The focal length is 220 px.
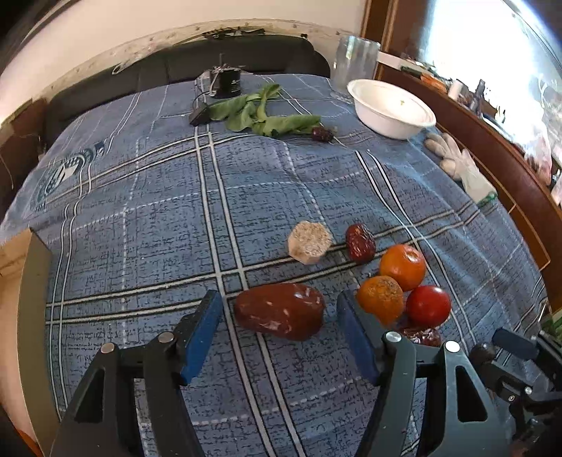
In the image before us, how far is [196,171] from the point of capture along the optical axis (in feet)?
0.600

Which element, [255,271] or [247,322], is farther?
[255,271]

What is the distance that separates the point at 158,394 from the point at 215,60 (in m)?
1.252

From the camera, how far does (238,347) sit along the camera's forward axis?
0.106 m

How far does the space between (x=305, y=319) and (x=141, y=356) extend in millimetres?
78

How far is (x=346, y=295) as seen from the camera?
102 millimetres

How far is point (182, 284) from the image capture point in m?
0.124

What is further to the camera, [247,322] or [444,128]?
[444,128]

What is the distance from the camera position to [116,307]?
0.108 metres

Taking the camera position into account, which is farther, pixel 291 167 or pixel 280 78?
pixel 280 78

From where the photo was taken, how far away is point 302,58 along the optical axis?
2.891 ft

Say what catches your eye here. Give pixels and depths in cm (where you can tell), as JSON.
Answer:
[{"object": "red tomato", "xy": [428, 305], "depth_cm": 10.3}, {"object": "date", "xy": [321, 133], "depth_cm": 23.3}, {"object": "pale cut chunk", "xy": [309, 242], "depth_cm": 13.3}, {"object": "large dark-red fruit", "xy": [279, 311], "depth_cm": 10.1}, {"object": "clear glass", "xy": [354, 61]}, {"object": "bowl", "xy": [390, 105], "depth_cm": 29.7}]

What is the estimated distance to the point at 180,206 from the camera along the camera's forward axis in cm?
15.8

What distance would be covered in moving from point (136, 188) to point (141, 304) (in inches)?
4.49

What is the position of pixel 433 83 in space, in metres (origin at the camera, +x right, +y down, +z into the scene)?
(0.548, -0.548, 0.476)

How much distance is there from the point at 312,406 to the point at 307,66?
131.9 centimetres

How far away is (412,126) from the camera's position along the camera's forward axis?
0.232 meters

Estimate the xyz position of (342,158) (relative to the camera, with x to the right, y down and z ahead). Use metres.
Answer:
(0.061, -0.076, 0.195)
